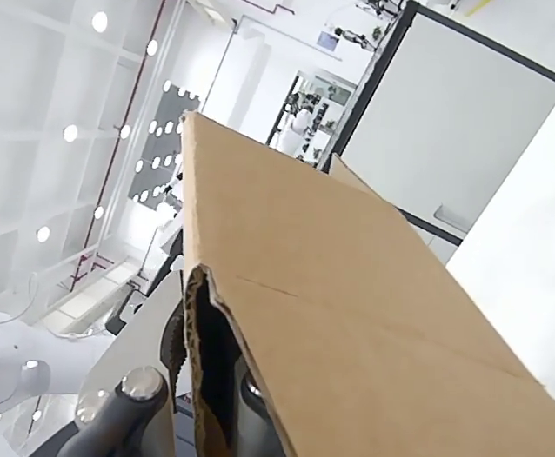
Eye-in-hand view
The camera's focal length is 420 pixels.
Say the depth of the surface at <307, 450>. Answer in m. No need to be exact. Depth: 0.07 m.
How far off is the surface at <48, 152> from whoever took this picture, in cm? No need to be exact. The camera is 558 cm from the surface at <48, 152>.
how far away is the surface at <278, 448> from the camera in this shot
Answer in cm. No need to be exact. About 7 cm from the camera.
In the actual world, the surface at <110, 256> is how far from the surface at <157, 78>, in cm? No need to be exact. Close to 300 cm.
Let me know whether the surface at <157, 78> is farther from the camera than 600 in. No
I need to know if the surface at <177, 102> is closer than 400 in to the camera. Yes
